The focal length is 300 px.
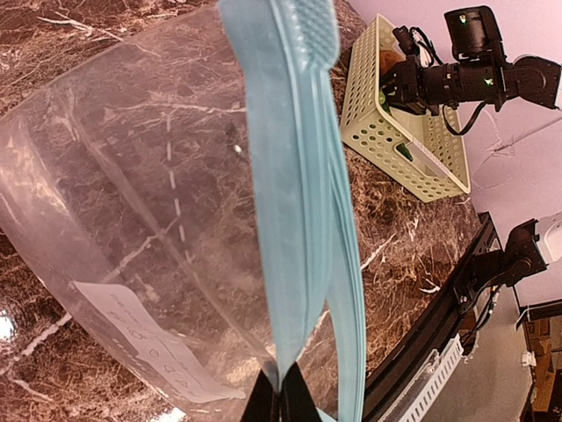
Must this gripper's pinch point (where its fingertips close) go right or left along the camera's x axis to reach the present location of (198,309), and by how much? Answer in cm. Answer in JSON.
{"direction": "left", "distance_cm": 6.4}

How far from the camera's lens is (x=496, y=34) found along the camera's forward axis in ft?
0.831

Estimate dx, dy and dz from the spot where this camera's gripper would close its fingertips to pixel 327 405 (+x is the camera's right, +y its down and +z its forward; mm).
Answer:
(52, 140, 164)

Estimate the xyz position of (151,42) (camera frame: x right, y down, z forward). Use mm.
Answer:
(-140, -194, 289)

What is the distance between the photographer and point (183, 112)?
0.928 ft

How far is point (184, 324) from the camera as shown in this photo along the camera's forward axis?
22.3cm

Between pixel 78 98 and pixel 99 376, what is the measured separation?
0.797 ft

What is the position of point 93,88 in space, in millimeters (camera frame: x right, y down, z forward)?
(-175, -120, 241)

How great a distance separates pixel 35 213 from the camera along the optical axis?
7.34 inches

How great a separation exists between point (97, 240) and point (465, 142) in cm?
71.4

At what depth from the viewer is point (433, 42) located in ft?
1.804

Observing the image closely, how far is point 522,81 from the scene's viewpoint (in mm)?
247

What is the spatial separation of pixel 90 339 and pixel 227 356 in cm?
11.2

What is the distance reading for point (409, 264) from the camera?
0.378m

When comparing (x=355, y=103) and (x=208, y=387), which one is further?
(x=355, y=103)

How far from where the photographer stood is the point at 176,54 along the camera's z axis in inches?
11.85

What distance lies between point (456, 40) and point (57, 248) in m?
0.479

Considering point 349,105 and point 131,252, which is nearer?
point 131,252

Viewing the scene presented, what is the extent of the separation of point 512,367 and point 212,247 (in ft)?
2.389

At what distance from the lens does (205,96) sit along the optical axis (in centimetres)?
30.2

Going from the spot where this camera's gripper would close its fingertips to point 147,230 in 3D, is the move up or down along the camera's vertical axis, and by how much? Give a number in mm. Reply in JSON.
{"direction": "up", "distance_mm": 39}

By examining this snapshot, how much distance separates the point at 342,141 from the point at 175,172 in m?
0.222

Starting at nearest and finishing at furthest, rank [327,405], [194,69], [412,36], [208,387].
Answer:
1. [208,387]
2. [327,405]
3. [194,69]
4. [412,36]

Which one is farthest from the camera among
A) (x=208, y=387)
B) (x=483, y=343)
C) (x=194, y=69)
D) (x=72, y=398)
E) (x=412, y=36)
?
(x=483, y=343)

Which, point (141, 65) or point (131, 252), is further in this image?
point (141, 65)

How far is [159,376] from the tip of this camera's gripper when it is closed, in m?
0.159

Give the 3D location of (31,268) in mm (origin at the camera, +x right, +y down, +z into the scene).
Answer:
(-185, 43, 175)
